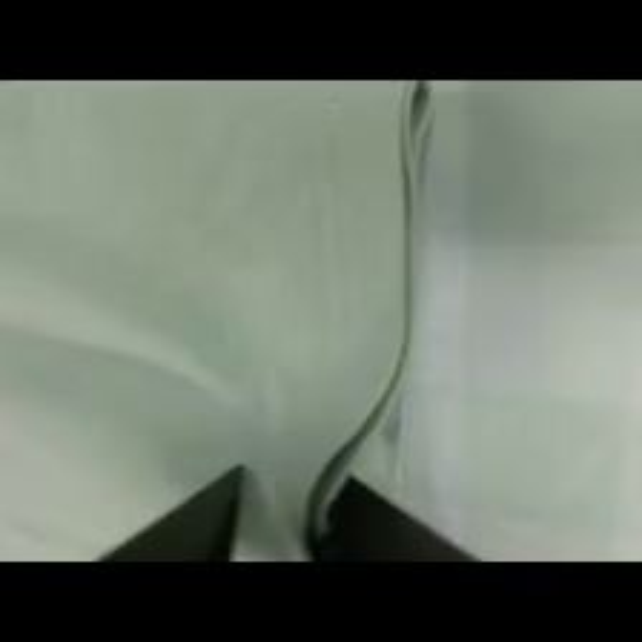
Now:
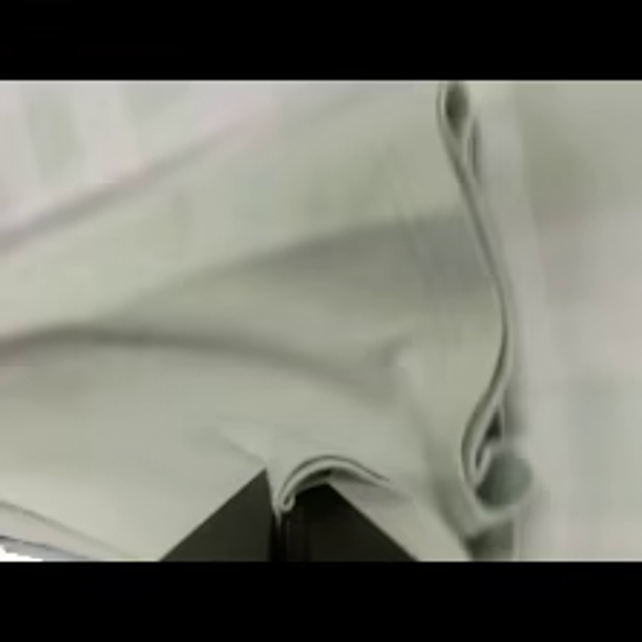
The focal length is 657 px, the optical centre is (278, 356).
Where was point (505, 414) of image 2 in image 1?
[391, 404]
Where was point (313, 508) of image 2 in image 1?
on the gripper
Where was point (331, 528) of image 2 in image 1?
on the gripper
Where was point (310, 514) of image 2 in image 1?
on the gripper
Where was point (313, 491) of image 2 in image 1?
on the gripper
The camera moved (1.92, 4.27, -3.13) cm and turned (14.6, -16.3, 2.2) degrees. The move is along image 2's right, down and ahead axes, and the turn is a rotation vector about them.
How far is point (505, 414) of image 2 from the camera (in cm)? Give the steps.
Match in image 1: (391, 404)
Lens distortion: small
Corrected for the turn = (391, 404) rotated by (-14.6, 16.3, -2.2) degrees = (619, 585)
Shift in y = 585 - 414 = 171 px
Pixels from centre = 585 - 356 = 229 px
Depth = (focal length * move down - pixels from centre * move ahead) / shift = (657 * 4.27 - 229 * (-3.13)) / 171 = (2805.39 - (-716.77)) / 171 = 3522.16 / 171 = 20.6 cm
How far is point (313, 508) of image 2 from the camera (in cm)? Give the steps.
Match in image 1: it moves with the camera, so can't triangulate
Estimated depth: about 16.0 cm
